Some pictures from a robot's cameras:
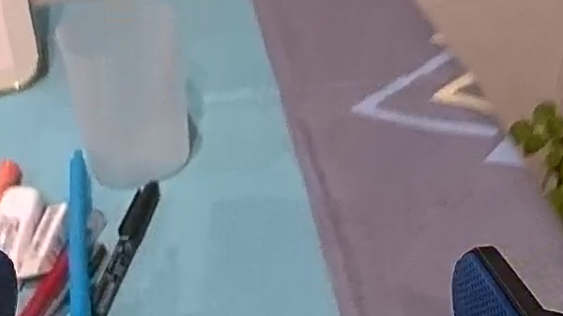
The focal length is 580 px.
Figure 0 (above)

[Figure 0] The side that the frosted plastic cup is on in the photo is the left.
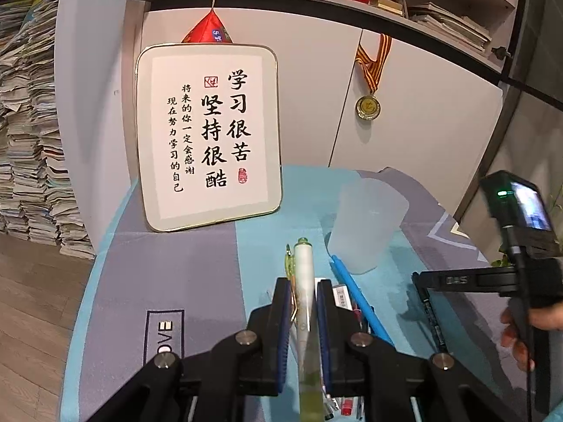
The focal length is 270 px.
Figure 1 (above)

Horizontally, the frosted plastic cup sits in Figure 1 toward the right.
